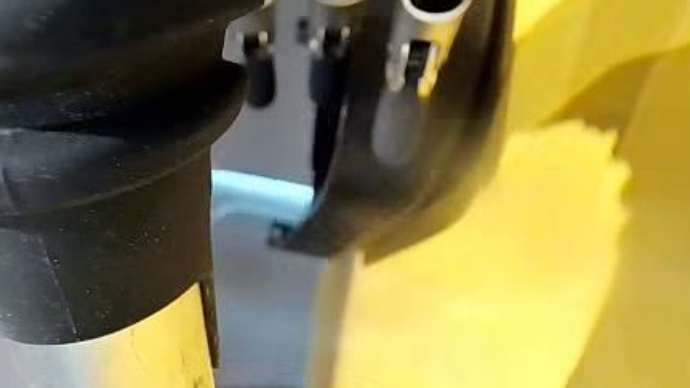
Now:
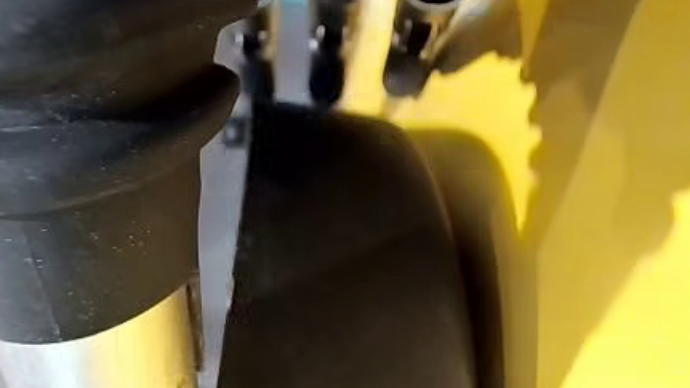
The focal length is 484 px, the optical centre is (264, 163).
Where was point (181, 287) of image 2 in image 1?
on the gripper
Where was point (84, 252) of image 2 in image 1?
on the gripper
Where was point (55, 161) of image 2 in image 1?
on the gripper
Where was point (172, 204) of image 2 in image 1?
on the gripper
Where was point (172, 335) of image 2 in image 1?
on the gripper
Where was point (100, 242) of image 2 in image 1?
on the gripper
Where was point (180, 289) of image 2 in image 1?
on the gripper
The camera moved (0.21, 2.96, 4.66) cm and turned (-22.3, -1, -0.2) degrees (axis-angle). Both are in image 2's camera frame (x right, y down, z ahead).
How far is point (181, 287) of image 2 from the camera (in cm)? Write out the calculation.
Match in image 1: it moves with the camera, so can't triangulate
Estimated depth: about 7.7 cm
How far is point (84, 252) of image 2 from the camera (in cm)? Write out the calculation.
Match in image 1: it moves with the camera, so can't triangulate
Estimated depth: about 6.2 cm
